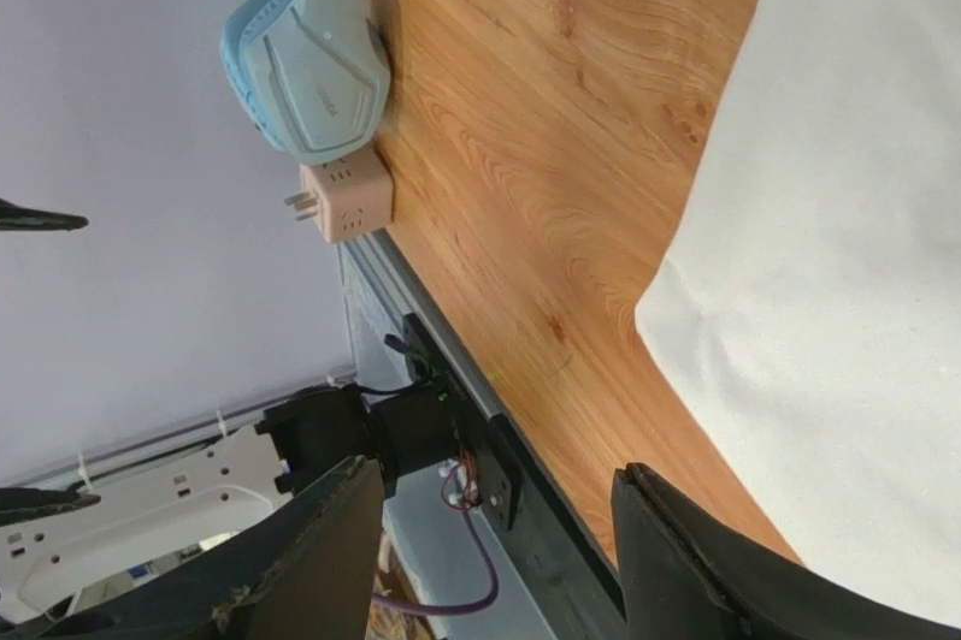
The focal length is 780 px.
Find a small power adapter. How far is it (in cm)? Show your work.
Pixel: (342, 199)
Edge pixels: (296, 211), (391, 182)
Size in the image = sqrt((391 - 296)^2 + (211 - 182)^2) = 99 px
Physical size: about 8.0 cm
Depth = focal length * physical size / size in the image = 780 * 8.0 / 99 = 63.0 cm
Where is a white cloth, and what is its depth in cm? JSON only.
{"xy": [957, 319], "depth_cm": 20.4}
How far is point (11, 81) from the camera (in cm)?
60.5
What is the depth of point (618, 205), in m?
0.336
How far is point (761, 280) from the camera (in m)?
0.263
